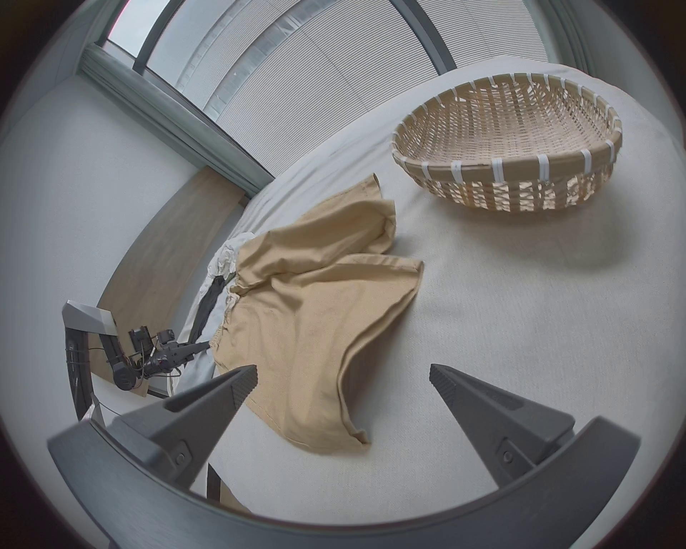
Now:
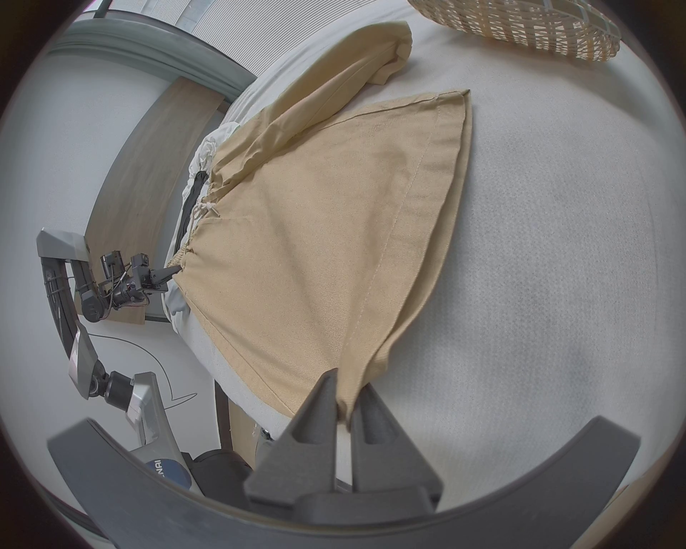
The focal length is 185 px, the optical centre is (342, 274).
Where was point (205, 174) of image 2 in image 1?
[222, 279]
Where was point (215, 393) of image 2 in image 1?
[208, 476]
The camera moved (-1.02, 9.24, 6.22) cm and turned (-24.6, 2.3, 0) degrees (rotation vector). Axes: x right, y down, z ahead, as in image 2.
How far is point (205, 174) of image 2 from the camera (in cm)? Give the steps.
In image 1: (222, 279)
Lens distortion: too large to triangulate
Estimated depth ≈ 45.8 cm
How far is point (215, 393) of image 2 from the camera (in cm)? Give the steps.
In image 1: (208, 476)
Lens distortion: too large to triangulate
Estimated depth ≈ 92.1 cm
